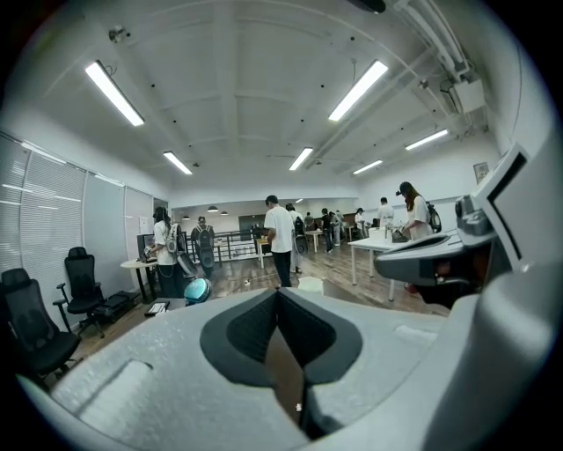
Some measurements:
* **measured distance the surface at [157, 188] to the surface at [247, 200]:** 3.07 meters.
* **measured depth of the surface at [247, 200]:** 4.77 meters.
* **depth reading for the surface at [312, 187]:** 5.24 meters.
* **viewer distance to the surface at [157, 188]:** 3.19 meters.
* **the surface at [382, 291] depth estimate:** 1.68 meters.
